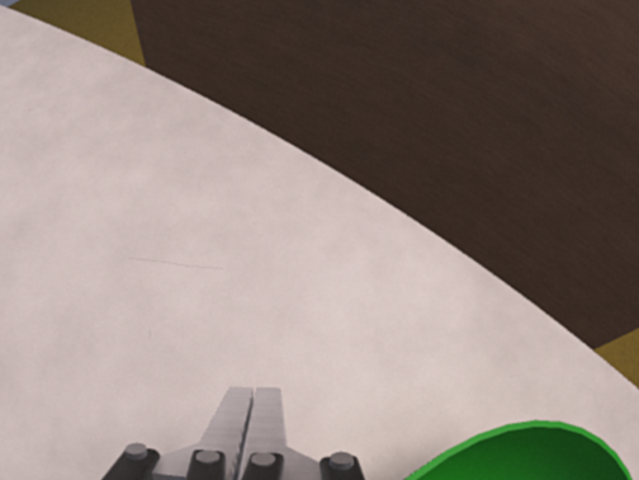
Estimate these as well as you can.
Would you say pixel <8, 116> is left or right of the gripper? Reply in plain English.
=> Should be left.
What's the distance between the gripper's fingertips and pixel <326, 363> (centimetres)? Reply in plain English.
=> Estimated at 9.8 centimetres.
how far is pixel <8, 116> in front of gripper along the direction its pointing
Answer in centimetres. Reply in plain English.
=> Roughly 19.4 centimetres.
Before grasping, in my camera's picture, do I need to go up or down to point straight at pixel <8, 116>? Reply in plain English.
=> Looks like up.
